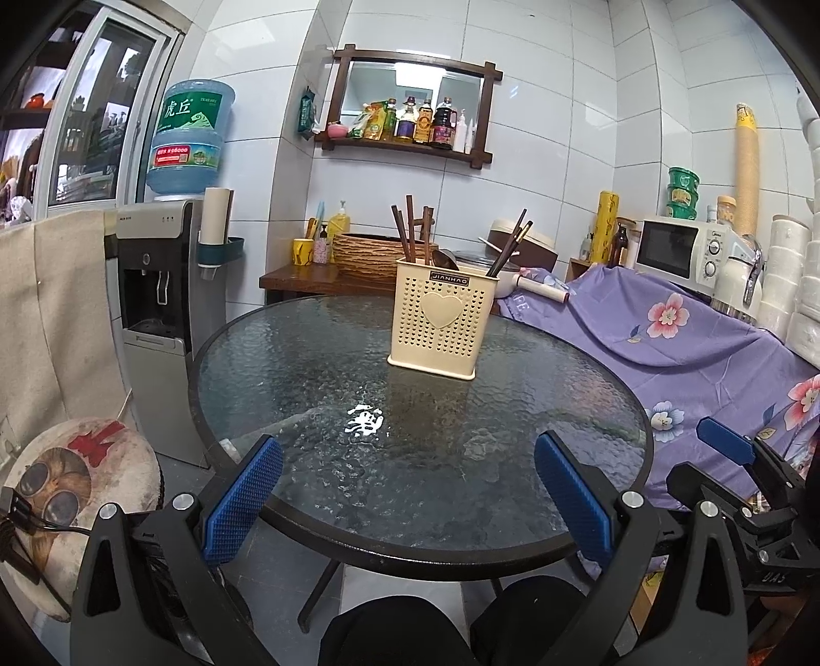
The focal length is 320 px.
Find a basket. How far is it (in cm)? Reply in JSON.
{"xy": [442, 308], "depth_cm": 42.9}
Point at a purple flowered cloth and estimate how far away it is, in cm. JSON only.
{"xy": [636, 308], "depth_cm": 87.3}
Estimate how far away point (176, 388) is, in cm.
82.1
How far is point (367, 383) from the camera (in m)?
0.418
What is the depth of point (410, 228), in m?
0.399
